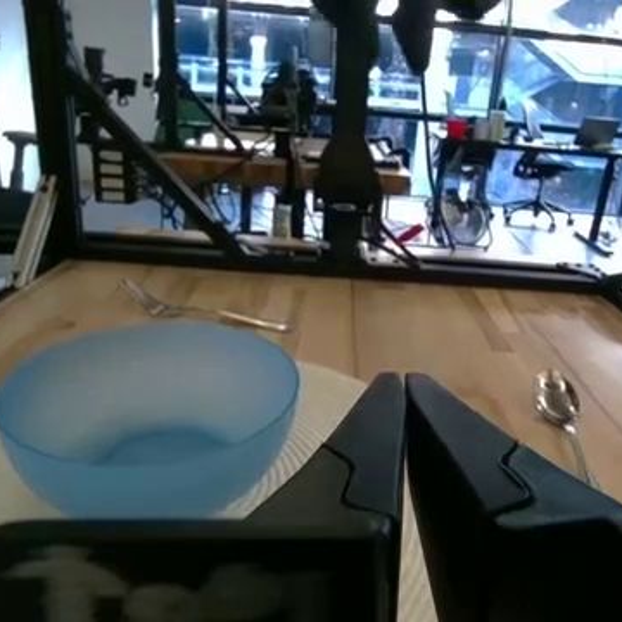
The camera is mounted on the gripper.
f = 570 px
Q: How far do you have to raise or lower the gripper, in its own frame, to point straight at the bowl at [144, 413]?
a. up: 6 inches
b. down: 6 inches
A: b.
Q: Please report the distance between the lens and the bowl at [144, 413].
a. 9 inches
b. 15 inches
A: b.
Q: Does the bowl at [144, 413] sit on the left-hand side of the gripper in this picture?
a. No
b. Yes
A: b.
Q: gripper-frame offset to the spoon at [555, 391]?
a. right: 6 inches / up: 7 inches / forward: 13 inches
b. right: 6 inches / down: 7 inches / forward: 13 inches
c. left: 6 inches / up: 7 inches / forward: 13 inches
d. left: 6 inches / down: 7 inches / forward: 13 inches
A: b.
